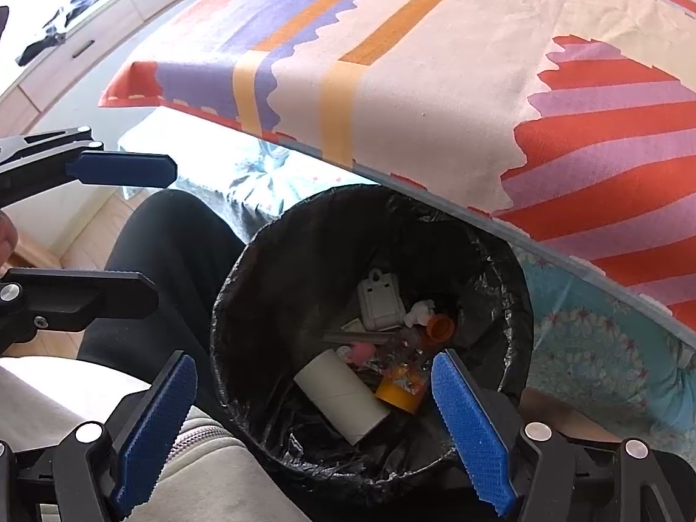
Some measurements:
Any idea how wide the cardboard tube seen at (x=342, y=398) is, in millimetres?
Around 53 mm.

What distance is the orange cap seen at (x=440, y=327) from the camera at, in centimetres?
Around 34.0 cm.

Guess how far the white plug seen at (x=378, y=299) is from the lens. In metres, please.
Around 0.389 m.

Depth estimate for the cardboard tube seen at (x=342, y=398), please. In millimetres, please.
Around 365 mm.

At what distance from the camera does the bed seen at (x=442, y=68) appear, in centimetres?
Around 18.9 cm.

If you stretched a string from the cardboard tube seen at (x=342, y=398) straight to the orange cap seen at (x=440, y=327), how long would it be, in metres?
Around 0.123 m.

